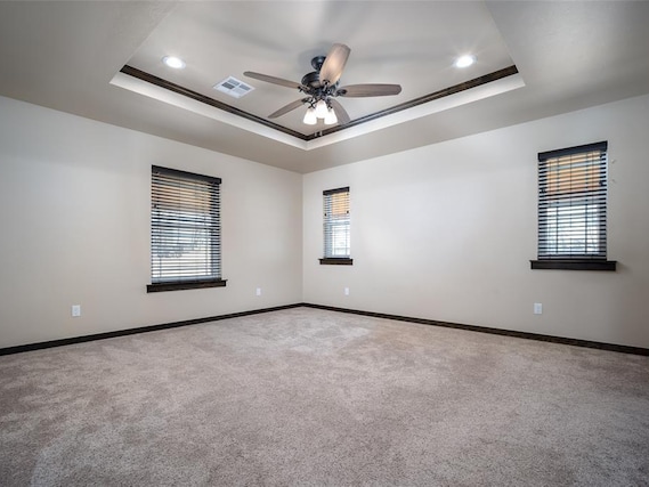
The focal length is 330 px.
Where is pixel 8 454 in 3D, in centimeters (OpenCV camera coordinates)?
(-155, 103, 156)

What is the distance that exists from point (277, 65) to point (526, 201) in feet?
10.4

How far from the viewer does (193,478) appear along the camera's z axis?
1.43 m

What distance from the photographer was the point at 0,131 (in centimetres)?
314

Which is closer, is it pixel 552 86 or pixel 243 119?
pixel 552 86

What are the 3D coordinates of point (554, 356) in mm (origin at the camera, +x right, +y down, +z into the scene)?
(2198, 1080, 3216)

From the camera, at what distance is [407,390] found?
239 centimetres

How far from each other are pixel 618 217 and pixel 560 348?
1.46 meters

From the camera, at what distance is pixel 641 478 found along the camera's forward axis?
4.92 feet

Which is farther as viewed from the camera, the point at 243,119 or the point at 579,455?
the point at 243,119

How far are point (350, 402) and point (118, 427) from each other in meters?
1.40

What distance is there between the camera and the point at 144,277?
13.5 ft

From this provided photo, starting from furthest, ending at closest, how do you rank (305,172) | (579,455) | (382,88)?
(305,172), (382,88), (579,455)

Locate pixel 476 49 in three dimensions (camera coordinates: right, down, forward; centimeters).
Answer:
(131, -168, 289)

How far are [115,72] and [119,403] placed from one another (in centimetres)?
269

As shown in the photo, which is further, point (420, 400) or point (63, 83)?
point (63, 83)

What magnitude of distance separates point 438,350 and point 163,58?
3829 mm

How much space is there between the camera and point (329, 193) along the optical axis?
588 cm

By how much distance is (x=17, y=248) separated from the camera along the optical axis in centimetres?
321

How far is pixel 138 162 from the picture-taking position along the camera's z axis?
4.10 metres

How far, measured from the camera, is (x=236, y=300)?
5.15 meters

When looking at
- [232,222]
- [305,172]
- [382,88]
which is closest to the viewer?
[382,88]

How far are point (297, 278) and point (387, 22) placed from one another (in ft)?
14.5
